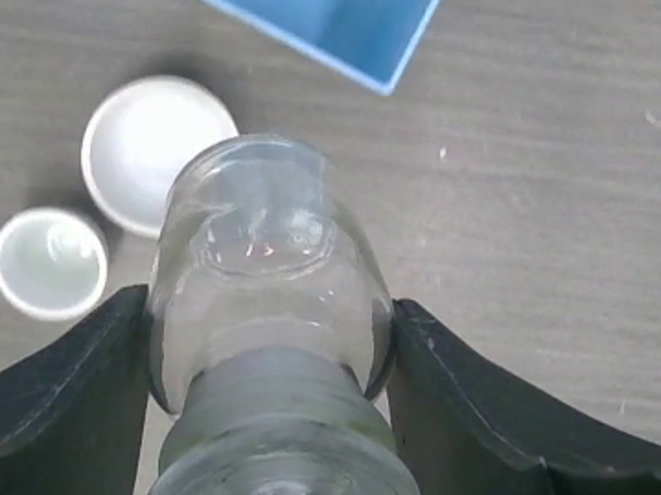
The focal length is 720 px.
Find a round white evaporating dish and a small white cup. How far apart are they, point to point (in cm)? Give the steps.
Round white evaporating dish: pixel (157, 122), depth ≈ 29.5 cm
Small white cup: pixel (50, 264), depth ≈ 30.2 cm
Offset in the image plane ≈ 7.4 cm
Depth offset = 30.2 - 29.5 = 0.7 cm
Straight-line distance = √(offset in the image plane² + depth offset²) = √(7.4² + 0.7²) = 7.4 cm
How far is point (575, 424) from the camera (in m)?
0.082
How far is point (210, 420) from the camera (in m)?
0.101
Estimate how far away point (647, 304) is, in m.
0.343
